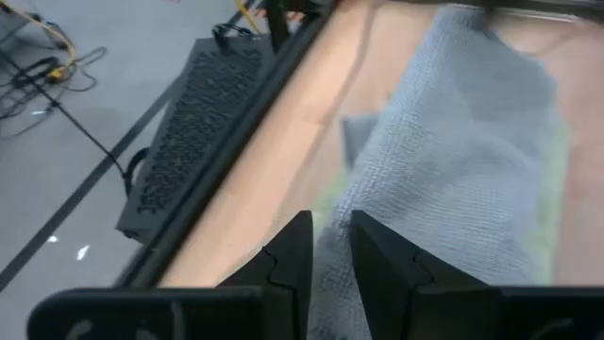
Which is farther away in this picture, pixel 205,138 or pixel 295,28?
Pixel 205,138.
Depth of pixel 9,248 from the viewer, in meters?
1.26 m.
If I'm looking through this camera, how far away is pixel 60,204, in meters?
1.35 m.
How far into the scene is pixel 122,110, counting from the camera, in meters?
1.63 m.
